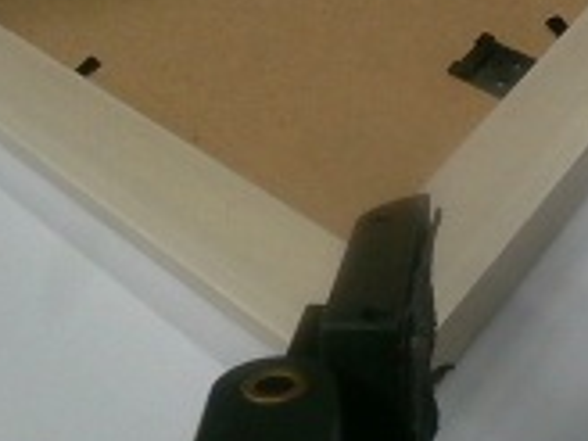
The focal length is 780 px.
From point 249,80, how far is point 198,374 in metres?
0.071

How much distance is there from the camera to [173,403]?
0.549 feet

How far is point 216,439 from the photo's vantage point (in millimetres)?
67

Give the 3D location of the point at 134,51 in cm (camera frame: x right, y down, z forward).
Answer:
(-3.9, -4.3, 21.2)

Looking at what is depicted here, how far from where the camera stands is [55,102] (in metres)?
0.202

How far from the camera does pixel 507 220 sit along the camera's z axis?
0.482ft

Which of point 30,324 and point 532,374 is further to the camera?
point 30,324

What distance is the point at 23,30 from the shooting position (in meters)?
0.230

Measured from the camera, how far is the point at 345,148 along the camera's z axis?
174 millimetres

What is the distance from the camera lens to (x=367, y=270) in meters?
0.086

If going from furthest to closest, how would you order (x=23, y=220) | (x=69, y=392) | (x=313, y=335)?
1. (x=23, y=220)
2. (x=69, y=392)
3. (x=313, y=335)

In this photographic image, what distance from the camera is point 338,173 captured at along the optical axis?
17.0cm

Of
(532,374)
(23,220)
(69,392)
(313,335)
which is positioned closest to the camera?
(313,335)

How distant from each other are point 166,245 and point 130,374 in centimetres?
3.0

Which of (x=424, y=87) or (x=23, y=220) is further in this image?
(x=23, y=220)

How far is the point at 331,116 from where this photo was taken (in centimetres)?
18.0

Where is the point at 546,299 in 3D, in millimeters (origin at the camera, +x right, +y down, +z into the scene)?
(52, 16, 155)

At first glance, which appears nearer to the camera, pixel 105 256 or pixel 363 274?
pixel 363 274

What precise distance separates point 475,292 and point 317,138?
5.5 cm

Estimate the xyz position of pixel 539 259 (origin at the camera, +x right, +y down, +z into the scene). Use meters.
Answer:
(0.052, 0.008, 0.161)

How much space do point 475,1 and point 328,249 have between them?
0.079 metres

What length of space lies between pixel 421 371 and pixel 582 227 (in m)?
0.095

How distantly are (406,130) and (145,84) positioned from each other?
7.0 cm
